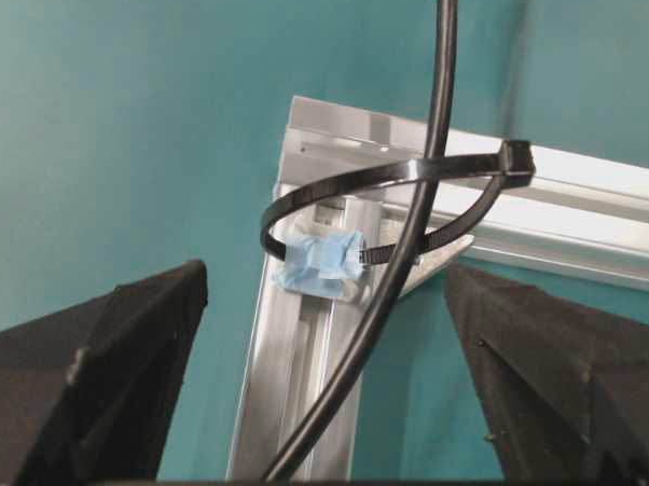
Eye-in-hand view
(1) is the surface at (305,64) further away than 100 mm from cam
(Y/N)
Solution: Y.
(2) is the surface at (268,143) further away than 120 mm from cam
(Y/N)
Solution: Y.
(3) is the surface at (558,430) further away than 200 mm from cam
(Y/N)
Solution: N.
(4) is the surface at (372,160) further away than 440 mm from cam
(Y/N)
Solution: N.
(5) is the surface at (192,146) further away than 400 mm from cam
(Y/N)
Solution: N.
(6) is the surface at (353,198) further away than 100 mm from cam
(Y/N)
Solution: Y.
